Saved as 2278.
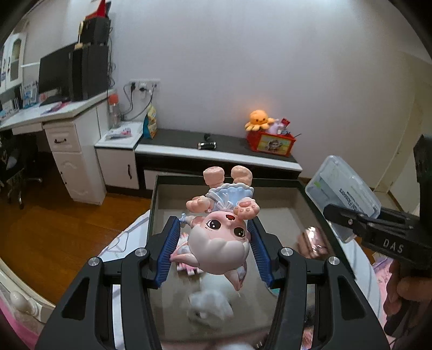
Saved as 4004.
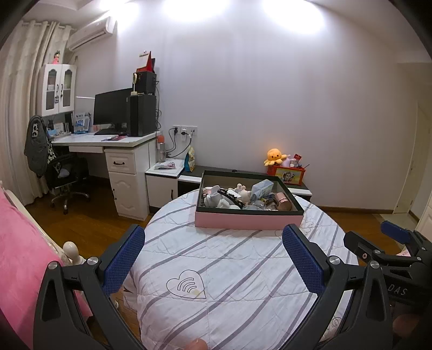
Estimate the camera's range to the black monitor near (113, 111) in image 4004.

140.3 centimetres

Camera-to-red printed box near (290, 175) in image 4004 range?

139.7 centimetres

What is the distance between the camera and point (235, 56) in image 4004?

124.6 centimetres

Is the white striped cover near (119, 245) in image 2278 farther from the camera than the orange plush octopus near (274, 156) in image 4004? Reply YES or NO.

NO

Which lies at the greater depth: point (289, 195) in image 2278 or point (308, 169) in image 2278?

Point (308, 169) in image 2278

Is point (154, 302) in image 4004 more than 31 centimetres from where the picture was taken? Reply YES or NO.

NO

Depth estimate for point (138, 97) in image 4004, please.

116.9 centimetres

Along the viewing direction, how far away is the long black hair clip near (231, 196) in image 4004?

45.3 centimetres

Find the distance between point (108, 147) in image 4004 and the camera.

114.4 centimetres

